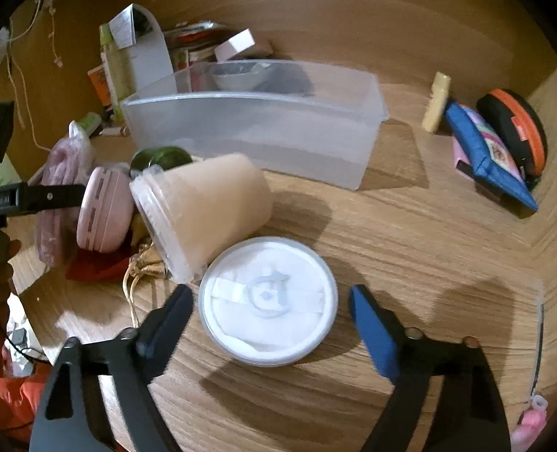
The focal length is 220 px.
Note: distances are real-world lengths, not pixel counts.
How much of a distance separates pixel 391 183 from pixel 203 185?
0.168 metres

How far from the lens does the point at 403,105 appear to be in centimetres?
29.9

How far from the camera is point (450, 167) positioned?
0.216m

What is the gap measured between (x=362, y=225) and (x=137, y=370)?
0.159m

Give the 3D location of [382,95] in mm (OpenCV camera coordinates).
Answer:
(89, -111, 153)

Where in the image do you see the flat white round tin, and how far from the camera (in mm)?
(268,301), 98 mm

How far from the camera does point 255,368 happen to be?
99 mm

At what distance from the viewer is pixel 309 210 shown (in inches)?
6.62

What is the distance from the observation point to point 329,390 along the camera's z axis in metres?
0.090

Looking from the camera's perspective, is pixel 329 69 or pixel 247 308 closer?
pixel 247 308

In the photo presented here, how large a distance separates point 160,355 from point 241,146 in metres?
0.166

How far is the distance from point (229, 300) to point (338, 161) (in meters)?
0.127

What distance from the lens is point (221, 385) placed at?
92mm

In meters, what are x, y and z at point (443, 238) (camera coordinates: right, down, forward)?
(0.138, 0.010, 0.150)

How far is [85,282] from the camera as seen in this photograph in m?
0.123

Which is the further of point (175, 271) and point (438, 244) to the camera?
point (438, 244)

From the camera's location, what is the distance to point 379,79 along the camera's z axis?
28.4 centimetres

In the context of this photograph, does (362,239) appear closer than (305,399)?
No

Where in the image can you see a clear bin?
(252, 122)
